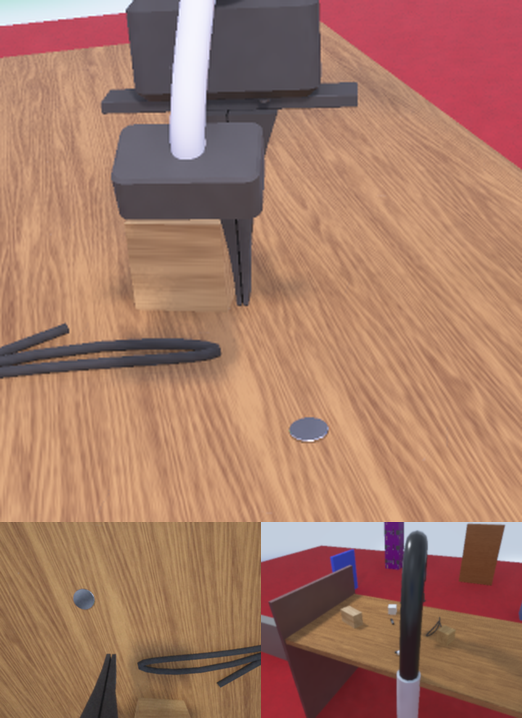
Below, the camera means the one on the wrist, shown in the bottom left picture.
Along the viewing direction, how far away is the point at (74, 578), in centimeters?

Approx. 14.2 centimeters.

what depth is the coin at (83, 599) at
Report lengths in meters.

Approx. 0.147 meters.

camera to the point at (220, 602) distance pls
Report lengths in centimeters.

Approx. 15.4 centimeters.

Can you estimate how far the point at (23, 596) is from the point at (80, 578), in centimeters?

Approx. 5.9 centimeters.

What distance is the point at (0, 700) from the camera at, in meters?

Approx. 0.194 meters.

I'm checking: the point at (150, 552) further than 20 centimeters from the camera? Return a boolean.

False

